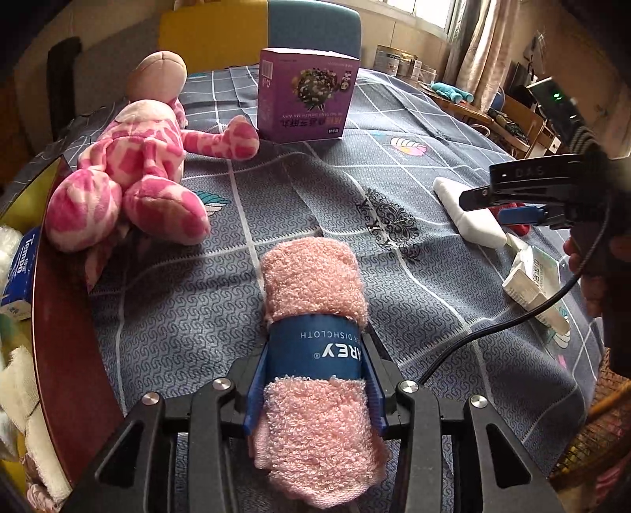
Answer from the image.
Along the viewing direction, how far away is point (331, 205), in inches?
7.4 inches from the camera.
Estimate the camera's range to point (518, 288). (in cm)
Depth: 15.6 centimeters.
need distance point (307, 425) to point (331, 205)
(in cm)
Somewhere around 15.9 centimeters.
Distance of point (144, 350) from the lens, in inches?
Looks like 4.2 inches.
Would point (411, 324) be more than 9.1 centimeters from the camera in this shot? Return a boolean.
True
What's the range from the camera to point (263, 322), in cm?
12.8 centimeters or so.
